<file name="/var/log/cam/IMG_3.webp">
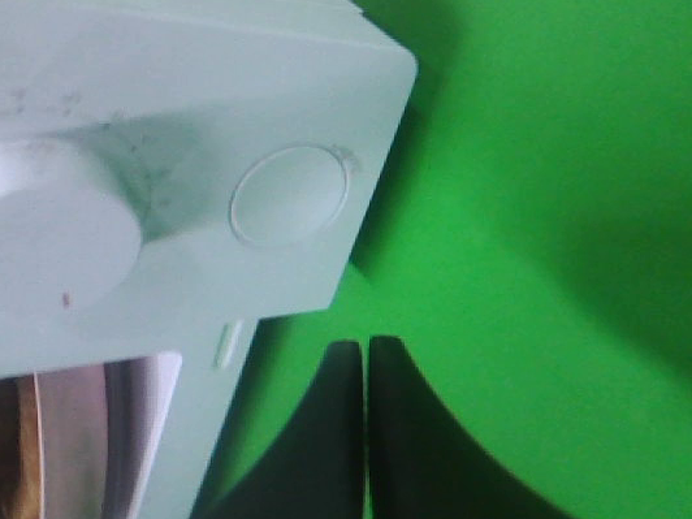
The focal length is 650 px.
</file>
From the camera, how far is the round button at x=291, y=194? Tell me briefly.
Estimated at 16.8 centimetres.
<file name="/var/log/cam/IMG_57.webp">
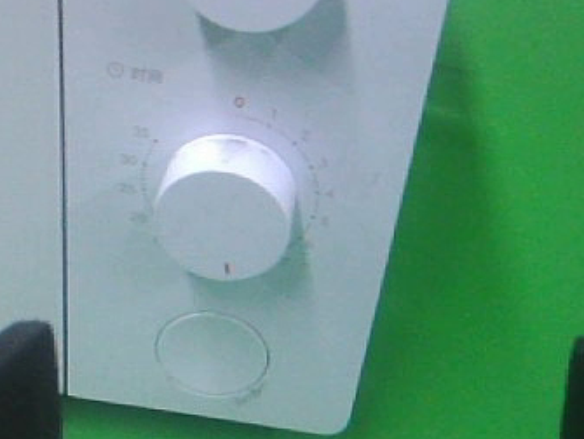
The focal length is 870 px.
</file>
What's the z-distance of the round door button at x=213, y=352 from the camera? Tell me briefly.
Roughly 26.7 centimetres from the viewpoint.
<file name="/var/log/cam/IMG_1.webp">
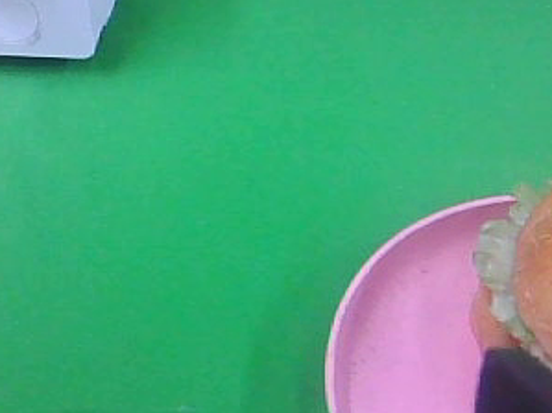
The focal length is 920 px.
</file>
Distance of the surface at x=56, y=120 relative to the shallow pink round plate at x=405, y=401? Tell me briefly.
Approximately 23.9 centimetres.
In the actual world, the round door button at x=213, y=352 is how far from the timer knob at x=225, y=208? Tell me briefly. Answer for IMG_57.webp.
About 6.3 centimetres apart.
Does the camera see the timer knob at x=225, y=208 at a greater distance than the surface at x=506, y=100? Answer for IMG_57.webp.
No.
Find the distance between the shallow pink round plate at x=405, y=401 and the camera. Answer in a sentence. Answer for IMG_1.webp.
The shallow pink round plate at x=405, y=401 sits about 39.0 centimetres away.
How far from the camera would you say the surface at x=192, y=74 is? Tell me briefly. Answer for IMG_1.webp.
Maybe 52.3 centimetres.
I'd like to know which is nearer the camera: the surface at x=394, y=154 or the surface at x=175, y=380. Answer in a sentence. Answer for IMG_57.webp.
The closer one is the surface at x=394, y=154.
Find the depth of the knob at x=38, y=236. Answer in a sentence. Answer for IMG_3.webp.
I'd estimate 12.5 centimetres.
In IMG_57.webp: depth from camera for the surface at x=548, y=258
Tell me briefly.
40.6 centimetres or so.
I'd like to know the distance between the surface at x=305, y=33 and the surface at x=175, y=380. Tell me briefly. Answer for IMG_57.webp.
~12.2 centimetres
